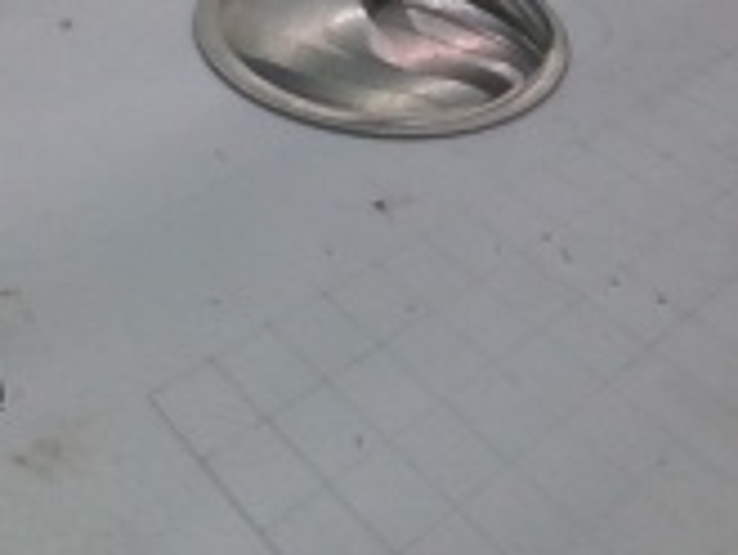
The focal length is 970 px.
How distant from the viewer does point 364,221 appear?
30.6cm

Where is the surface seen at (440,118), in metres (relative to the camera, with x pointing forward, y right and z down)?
(0.342, 0.025, -0.057)

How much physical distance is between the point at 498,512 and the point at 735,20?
27.8 centimetres

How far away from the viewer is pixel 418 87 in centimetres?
35.3

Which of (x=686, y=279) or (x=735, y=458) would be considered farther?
(x=686, y=279)

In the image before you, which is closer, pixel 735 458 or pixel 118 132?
pixel 735 458

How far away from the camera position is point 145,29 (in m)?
0.374

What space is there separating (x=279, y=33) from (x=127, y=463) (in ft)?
0.638

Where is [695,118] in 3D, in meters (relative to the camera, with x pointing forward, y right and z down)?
(0.361, 0.121, -0.060)

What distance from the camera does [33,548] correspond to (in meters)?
0.220

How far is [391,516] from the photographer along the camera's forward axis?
23.4 centimetres

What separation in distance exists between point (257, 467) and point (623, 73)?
22.6cm

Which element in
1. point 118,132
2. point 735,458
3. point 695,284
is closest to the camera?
point 735,458

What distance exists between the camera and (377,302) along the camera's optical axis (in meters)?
0.282

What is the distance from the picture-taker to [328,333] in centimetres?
27.2

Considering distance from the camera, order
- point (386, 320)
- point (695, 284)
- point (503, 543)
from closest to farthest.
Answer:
point (503, 543)
point (386, 320)
point (695, 284)

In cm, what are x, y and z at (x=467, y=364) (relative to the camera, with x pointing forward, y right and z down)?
(26.9, 2.6, 2.3)

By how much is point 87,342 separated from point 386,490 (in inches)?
3.52

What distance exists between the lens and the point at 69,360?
25.7 centimetres

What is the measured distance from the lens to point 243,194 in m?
0.310

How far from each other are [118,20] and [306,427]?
0.207 m

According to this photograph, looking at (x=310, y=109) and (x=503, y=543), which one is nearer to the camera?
(x=503, y=543)

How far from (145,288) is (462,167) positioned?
11.6cm
